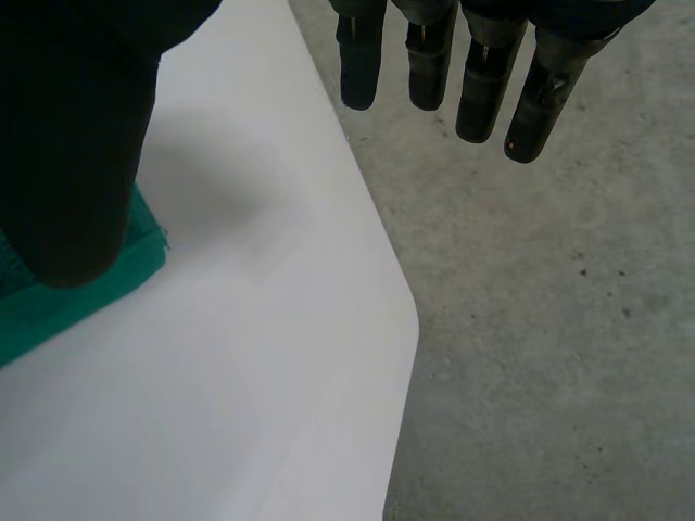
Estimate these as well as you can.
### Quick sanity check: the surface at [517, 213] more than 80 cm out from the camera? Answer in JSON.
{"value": false}

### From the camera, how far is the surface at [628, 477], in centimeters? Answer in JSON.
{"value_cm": 60.1}

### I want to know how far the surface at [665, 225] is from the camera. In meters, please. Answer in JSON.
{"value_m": 0.462}

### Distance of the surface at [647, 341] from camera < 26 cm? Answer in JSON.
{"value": false}

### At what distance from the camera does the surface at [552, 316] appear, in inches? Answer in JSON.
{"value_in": 21.3}

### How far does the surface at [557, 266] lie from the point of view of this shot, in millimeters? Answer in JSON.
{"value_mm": 513}

